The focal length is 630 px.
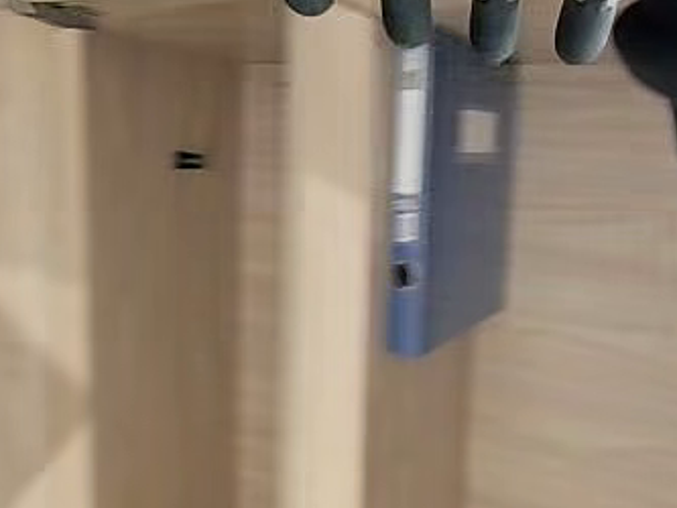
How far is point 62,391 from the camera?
738 mm

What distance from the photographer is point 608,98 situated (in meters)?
0.632

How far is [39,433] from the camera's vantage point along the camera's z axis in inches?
28.46

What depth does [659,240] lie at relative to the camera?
62.7 centimetres

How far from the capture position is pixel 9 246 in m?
0.696

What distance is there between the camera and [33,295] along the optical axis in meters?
0.698
